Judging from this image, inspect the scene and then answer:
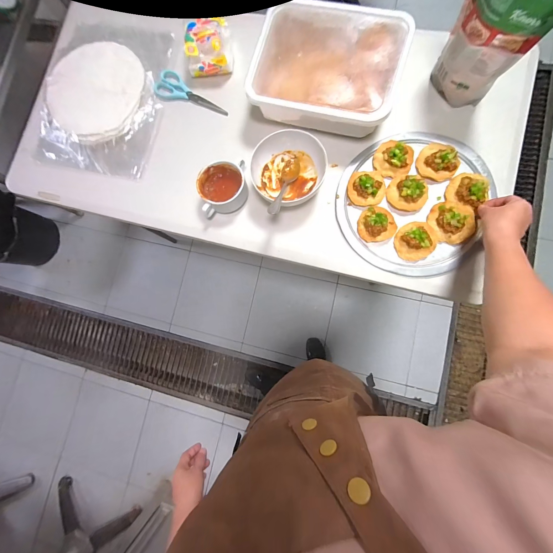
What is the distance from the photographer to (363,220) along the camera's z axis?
53.4cm

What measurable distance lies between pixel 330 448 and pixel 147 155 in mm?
734

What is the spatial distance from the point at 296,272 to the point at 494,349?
3.415 ft

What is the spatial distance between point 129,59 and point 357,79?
1.960 ft

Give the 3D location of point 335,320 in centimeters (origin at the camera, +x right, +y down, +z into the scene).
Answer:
(30.6, 22.7, 128.9)

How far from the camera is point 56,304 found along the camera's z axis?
1514mm

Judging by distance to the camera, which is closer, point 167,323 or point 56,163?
point 56,163

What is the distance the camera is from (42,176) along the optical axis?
2.208 ft

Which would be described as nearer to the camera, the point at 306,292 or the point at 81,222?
the point at 306,292

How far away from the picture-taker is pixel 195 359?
55.29 inches

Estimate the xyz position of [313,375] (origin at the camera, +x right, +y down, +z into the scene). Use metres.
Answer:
(0.088, 0.233, 0.592)

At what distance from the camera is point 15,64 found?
45.33 inches

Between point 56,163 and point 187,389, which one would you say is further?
point 187,389

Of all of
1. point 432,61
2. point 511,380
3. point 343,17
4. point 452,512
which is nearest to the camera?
point 452,512

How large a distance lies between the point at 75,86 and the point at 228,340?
1.12m

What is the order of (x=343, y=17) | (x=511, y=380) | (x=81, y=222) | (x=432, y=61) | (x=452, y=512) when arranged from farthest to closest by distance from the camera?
(x=81, y=222) > (x=432, y=61) > (x=343, y=17) > (x=511, y=380) > (x=452, y=512)

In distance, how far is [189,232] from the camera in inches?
23.53

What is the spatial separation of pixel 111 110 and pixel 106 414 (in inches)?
60.05

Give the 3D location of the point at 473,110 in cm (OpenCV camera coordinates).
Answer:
(43.9, -37.0, 55.7)

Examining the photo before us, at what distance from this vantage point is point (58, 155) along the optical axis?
66.5cm

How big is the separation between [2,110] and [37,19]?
0.48 m

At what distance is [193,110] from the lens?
2.135 feet

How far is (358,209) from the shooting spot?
0.55m
